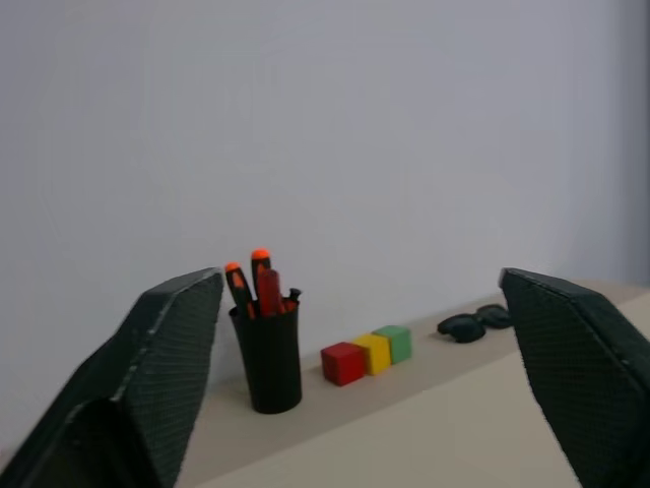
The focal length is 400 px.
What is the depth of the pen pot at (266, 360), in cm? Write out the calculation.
Actual size ≈ 6.6 cm
Endpoints: (243, 361), (299, 359)
Size in the image = √((299 - 243)² + (361 - 359)²) = 56 px
Distance from the camera = focal length · actual size / size in the image = 400 · 6.6 / 56 = 47.1 cm
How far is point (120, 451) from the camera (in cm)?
6.0
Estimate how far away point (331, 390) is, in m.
0.505
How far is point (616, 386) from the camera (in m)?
0.061
